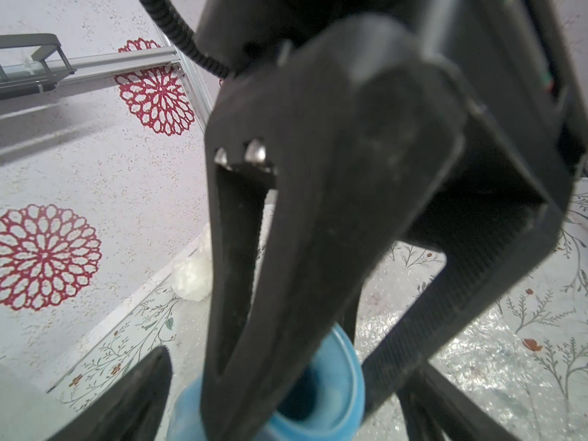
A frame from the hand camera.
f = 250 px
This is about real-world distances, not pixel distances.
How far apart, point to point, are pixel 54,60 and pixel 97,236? They're about 28.8cm apart.
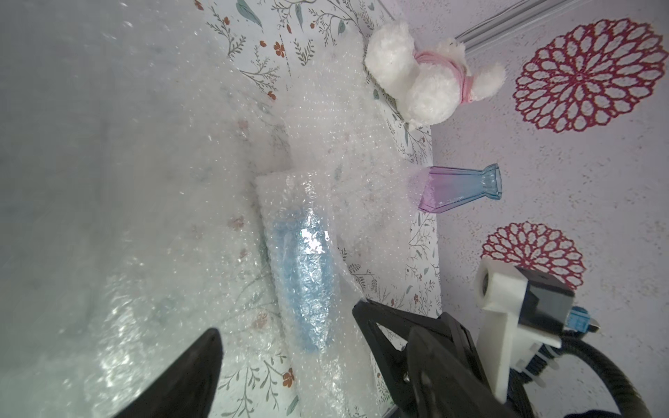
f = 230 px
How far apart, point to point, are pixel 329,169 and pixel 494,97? They're about 55.4cm apart.
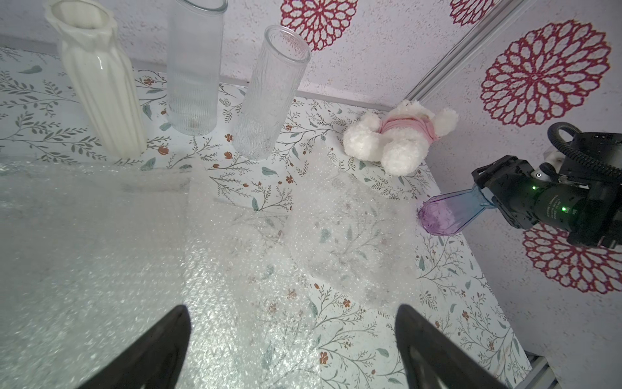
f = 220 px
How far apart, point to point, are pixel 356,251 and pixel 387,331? They're about 13.6cm apart.
